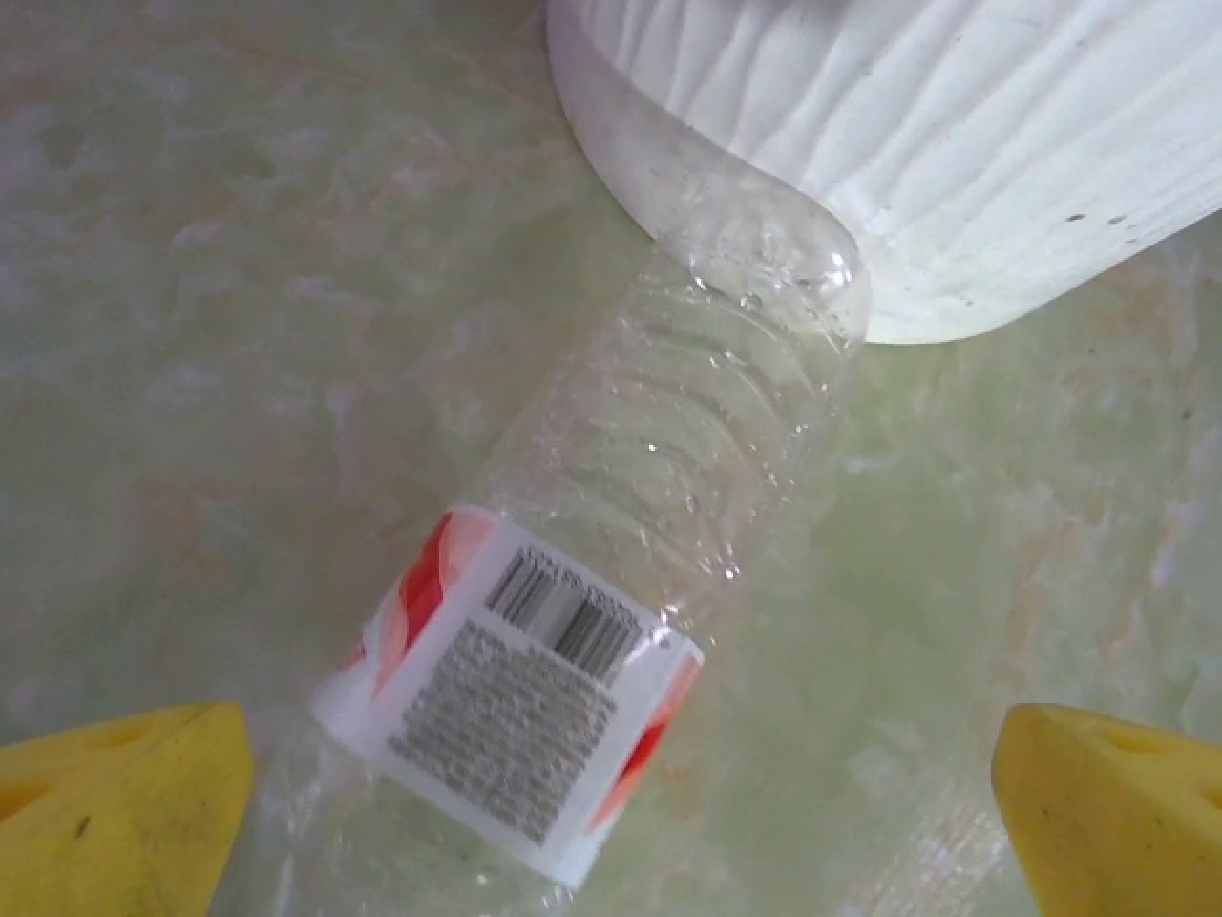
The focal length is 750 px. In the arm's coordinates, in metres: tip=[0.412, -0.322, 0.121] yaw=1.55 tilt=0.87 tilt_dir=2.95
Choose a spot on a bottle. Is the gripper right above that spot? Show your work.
Bottle: pixel (461, 772)
Spot straight below the gripper: (572, 701)
Gap right in the image ≈ -0.019 m
Gap up in the image ≈ -0.012 m
Image right, in the arm's axes = (cos(yaw), sin(yaw)) = (cos(1.55), sin(1.55)) = (0.021, 1.000)
Image up, in the arm's axes = (-sin(yaw), cos(yaw)) = (-1.000, 0.021)
Move = gap right × image right + gap up × image up = -0.019 × (0.021, 1.000) + (-0.012) × (-1.000, 0.021) = (0.012, -0.019) m
Goal = tip + move = (0.412, -0.322) + (0.012, -0.019) = (0.424, -0.341) m
Distance to move = √(0.012² + (-0.019)²) = 0.022 m
Lined up (within 0.02 m)? 0.022 ≥ 0.02, so no
